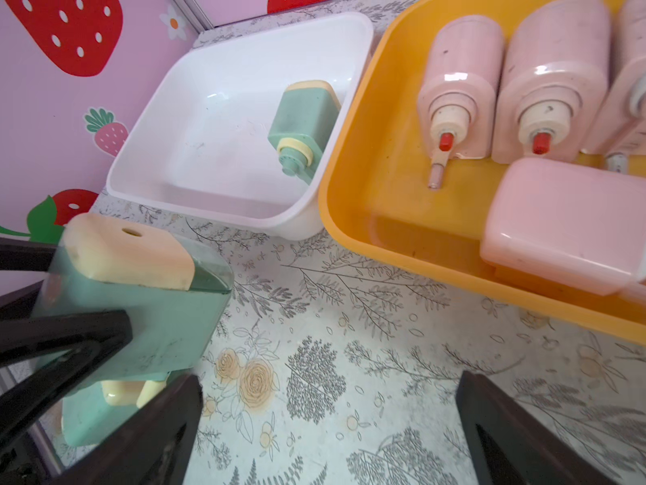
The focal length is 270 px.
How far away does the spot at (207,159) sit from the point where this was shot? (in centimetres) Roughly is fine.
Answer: about 43 centimetres
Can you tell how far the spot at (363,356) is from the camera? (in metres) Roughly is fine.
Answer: about 0.23 metres
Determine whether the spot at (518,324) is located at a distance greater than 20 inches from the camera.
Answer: no
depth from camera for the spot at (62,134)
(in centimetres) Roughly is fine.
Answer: about 51 centimetres
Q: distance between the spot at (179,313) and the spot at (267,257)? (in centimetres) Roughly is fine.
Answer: about 16 centimetres
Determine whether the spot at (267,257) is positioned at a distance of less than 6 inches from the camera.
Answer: no
